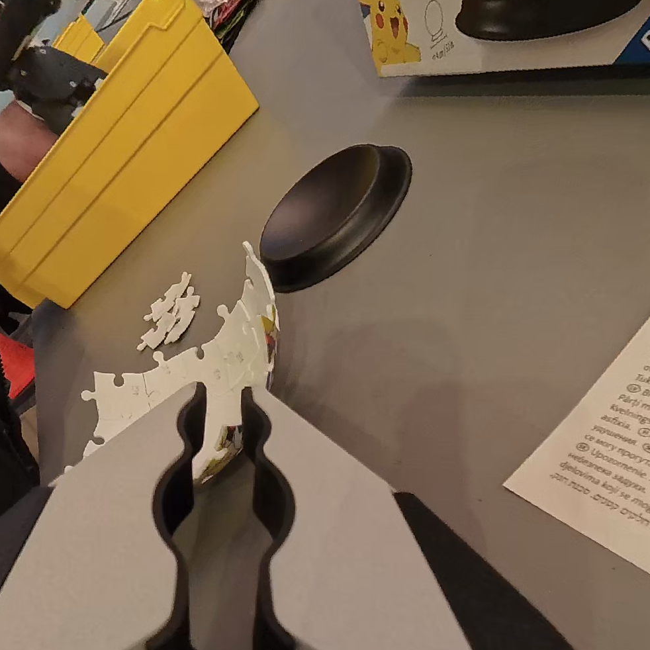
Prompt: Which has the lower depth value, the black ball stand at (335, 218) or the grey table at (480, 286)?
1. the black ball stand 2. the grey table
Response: 2

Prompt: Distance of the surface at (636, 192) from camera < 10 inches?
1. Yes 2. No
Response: 1

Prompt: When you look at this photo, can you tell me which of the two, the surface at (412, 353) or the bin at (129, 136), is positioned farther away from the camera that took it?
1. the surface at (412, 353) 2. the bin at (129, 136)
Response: 2

